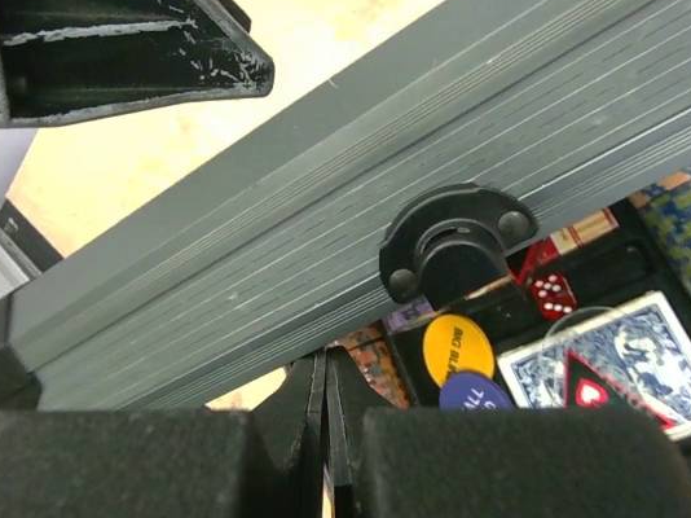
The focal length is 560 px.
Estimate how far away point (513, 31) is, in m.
0.12
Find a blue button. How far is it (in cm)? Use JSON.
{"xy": [476, 394], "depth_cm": 30.7}
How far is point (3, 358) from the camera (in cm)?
16.6
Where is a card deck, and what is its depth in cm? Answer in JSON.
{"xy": [619, 364], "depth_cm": 27.8}
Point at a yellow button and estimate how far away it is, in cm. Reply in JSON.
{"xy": [458, 347], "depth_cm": 31.9}
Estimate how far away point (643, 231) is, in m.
0.29
